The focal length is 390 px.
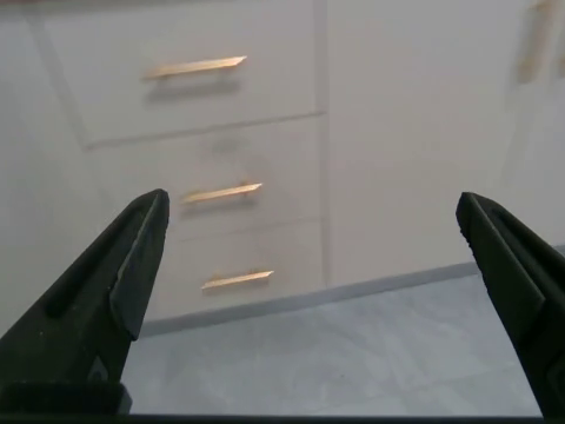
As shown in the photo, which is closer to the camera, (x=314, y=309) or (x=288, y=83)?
(x=288, y=83)

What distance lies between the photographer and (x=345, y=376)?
0.856m

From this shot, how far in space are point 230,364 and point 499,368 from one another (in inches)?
23.88

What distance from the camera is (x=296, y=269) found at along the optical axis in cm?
97.3

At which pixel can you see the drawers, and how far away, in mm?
(195, 67), 627 mm

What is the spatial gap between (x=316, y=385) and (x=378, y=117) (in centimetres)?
59.1

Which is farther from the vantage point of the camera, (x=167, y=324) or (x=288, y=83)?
(x=167, y=324)

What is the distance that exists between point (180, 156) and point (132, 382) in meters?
0.545

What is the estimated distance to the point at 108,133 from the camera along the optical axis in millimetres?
671

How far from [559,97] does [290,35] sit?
1.931 feet

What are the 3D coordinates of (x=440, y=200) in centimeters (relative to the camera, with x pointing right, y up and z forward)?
(38.4, 2.7, 92.9)

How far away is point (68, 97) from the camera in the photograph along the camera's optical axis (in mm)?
621

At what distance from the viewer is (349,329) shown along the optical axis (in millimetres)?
937

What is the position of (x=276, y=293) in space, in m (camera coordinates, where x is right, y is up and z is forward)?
(-0.018, -0.216, 1.017)

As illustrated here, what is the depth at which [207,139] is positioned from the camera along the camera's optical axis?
71.6 centimetres

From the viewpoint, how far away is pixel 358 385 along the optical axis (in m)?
0.842

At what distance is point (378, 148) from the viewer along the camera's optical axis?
0.811 meters
